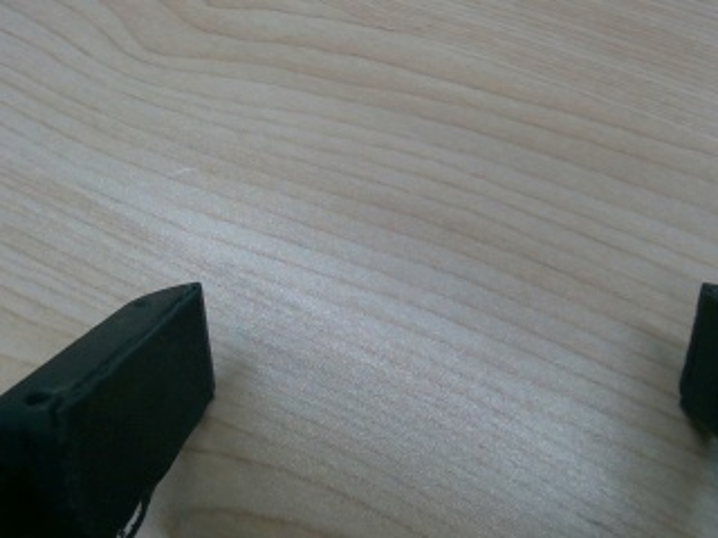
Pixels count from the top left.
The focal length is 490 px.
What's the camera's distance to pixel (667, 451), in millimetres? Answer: 88 mm.
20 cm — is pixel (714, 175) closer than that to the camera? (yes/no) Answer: Yes.
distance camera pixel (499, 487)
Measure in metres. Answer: 0.089 m.
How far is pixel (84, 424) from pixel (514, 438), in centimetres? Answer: 7.2 cm.
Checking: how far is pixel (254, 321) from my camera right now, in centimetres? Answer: 10.7 cm.
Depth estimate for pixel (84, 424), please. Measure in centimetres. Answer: 5.7 cm.
